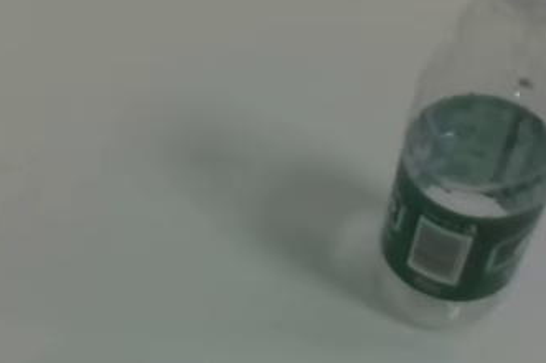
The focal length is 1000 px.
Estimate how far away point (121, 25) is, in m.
0.528
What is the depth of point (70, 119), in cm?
48.2
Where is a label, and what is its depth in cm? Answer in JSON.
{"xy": [480, 152], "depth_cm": 33.7}
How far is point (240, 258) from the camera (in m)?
0.432
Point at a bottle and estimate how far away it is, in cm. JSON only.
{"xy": [503, 98], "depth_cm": 32.9}
